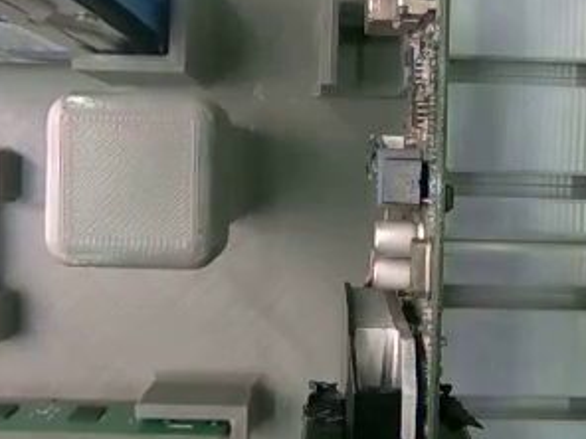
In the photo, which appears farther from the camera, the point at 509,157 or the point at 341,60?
the point at 509,157

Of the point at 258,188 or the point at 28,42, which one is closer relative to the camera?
the point at 28,42

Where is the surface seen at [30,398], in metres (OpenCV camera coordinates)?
(-0.089, 0.061, 0.276)

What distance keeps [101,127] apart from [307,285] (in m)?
0.152

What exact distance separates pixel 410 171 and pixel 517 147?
0.464 feet

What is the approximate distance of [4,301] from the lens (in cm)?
26.9

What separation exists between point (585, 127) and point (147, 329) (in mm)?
168

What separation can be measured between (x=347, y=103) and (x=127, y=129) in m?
0.147

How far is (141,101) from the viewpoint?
12.9cm

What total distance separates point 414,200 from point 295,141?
0.129 metres

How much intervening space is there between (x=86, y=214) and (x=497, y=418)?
194 millimetres

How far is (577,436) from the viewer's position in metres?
0.274

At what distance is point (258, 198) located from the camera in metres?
0.269

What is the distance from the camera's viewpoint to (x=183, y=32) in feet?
0.744

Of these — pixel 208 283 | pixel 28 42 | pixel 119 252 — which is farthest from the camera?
pixel 208 283

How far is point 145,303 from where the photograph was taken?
273 millimetres

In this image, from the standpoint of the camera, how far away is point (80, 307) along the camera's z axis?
274 millimetres

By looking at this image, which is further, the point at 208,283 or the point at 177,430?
the point at 208,283

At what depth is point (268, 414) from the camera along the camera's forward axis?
0.901 feet

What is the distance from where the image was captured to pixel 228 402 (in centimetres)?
25.4

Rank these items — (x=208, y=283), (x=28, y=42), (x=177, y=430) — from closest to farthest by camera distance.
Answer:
1. (x=28, y=42)
2. (x=177, y=430)
3. (x=208, y=283)

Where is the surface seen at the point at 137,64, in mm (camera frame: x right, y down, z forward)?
(-45, -46, 230)

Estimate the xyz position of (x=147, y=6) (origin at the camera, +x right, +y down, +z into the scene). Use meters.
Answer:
(-0.039, -0.058, 0.213)
